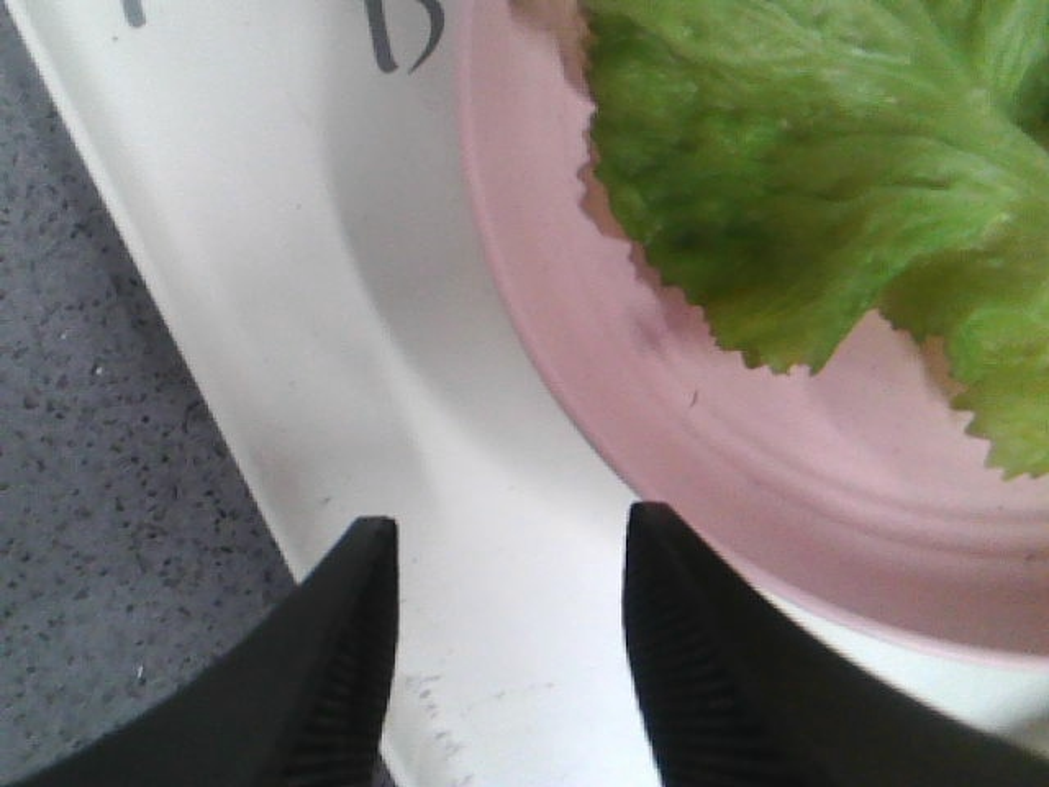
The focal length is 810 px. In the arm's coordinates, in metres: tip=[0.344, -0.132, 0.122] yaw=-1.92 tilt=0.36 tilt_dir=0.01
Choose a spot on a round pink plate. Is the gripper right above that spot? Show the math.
Round pink plate: pixel (840, 482)
Spot straight below the gripper: (530, 502)
Gap right in the picture ≈ 0.056 m
Gap up in the picture ≈ 0.007 m
Picture right, in the arm's axes = (cos(yaw), sin(yaw)) = (cos(-1.92), sin(-1.92)) = (-0.342, -0.940)
Picture up, in the arm's axes = (-sin(yaw), cos(yaw)) = (0.940, -0.342)
Move = gap right × picture right + gap up × picture up = 0.056 × (-0.342, -0.940) + 0.007 × (0.940, -0.342) = (-0.013, -0.055) m
Target = tip + move = (0.344, -0.132) + (-0.013, -0.055) = (0.331, -0.187) m
Distance to move = √((-0.013)² + (-0.055)²) = 0.057 m
Lined up (within 0.02 m)? 0.057 ≥ 0.02, so no
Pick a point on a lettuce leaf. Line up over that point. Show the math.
Lettuce leaf: pixel (817, 163)
Spot straight below the gripper: (530, 502)
Gap right in the picture ≈ 0.048 m
Gap up in the picture ≈ 0.062 m
Picture right, in the arm's axes = (cos(yaw), sin(yaw)) = (cos(-1.92), sin(-1.92)) = (-0.342, -0.940)
Picture up, in the arm's axes = (-sin(yaw), cos(yaw)) = (0.940, -0.342)
Move = gap right × picture right + gap up × picture up = 0.048 × (-0.342, -0.940) + 0.062 × (0.940, -0.342) = (0.042, -0.066) m
Target = tip + move = (0.344, -0.132) + (0.042, -0.066) = (0.386, -0.198) m
Distance to move = √(0.042² + (-0.066)²) = 0.078 m
Already lined up (within 0.02 m)? 0.078 ≥ 0.02, so no
